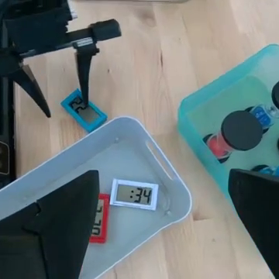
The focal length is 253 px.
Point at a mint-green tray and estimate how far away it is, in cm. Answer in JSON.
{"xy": [208, 108], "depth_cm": 39.6}
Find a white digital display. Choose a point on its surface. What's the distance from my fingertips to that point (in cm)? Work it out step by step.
Where the fingertips would meet: pixel (168, 181), depth ≈ 10.9 cm
White digital display: pixel (132, 193), depth ≈ 34.1 cm
Ahead = object depth − fingertip depth = 34.1 − 10.9 = 23.2 cm
Right of the fingertips ≈ -2.5 cm
Down from the fingertips ≈ 5.5 cm
Distance = √(ahead² + right² + down²) = √(23.2² + (-2.5)² + 5.5²) = 24.0 cm
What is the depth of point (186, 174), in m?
0.37
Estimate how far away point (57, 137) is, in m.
0.37
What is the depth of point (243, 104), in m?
0.40
